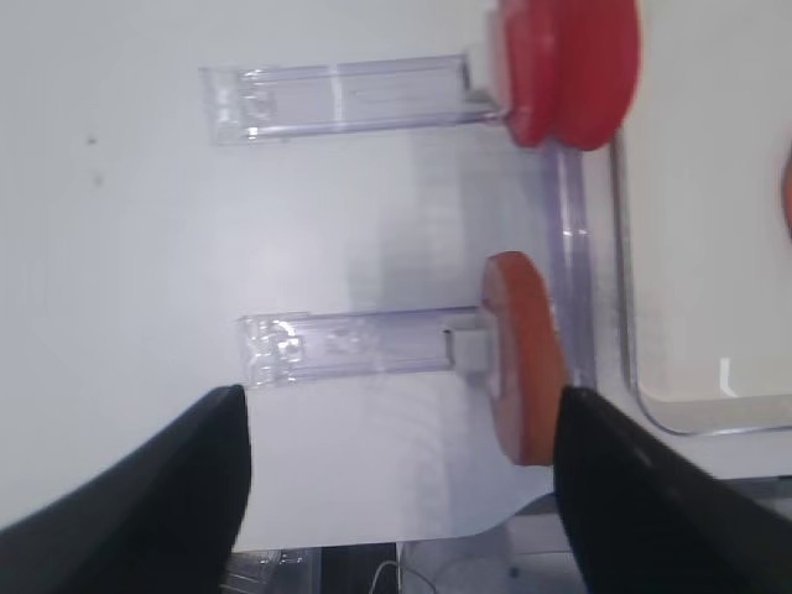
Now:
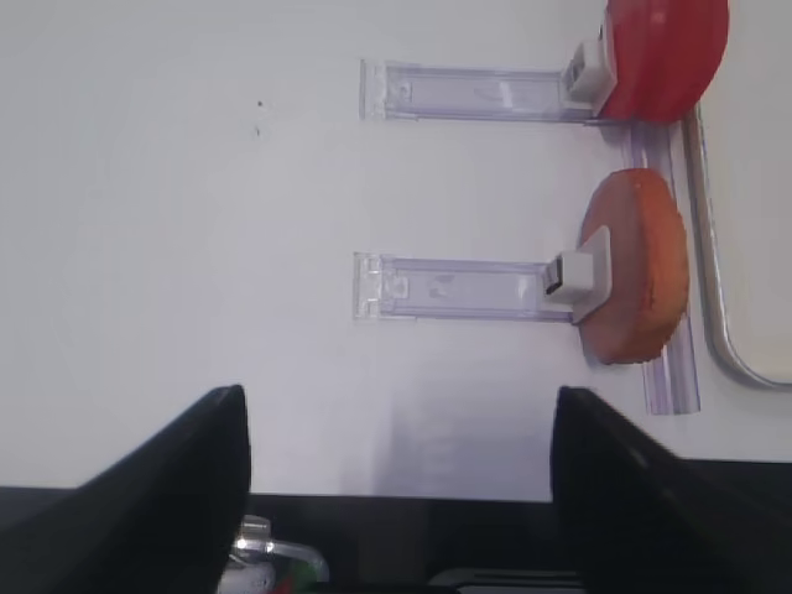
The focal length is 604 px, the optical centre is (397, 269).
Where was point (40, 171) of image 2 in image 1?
out of view
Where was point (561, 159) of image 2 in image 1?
[462, 172]
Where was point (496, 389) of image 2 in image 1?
[405, 440]
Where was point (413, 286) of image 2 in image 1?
[309, 345]
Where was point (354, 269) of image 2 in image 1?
[242, 336]
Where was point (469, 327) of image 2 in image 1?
[372, 382]
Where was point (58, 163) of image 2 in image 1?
out of view
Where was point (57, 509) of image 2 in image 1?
on the gripper
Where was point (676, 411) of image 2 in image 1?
hidden
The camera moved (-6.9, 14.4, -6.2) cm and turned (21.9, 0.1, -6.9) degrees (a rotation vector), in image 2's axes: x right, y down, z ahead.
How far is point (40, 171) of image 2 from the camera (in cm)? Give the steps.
Match in image 1: out of view, so can't triangulate
Depth ~ 36.2 cm
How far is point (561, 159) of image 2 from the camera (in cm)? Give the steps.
Match in image 1: (462, 172)
Lens distortion: small
Without the rotation = (462, 172) rotated by (-21.9, -0.1, 6.9) degrees = (459, 414)
Disparity in y = 414 - 159 = 255 px
Pixels from centre = 414 - 269 = 145 px
Depth = (focal length * move down - pixels from centre * move ahead) / disparity = (604 * 14.4 - 145 * (-6.2)) / 255 = (8697.6 - (-899)) / 255 = 9596.6 / 255 = 37.6 cm
